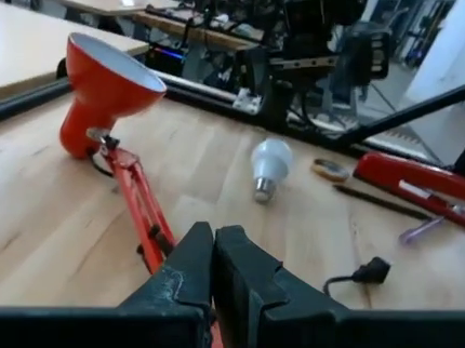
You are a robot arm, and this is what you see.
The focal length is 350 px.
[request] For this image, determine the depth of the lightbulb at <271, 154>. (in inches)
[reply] 19 in or so.
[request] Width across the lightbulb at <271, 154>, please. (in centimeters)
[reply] Looks like 5 cm.
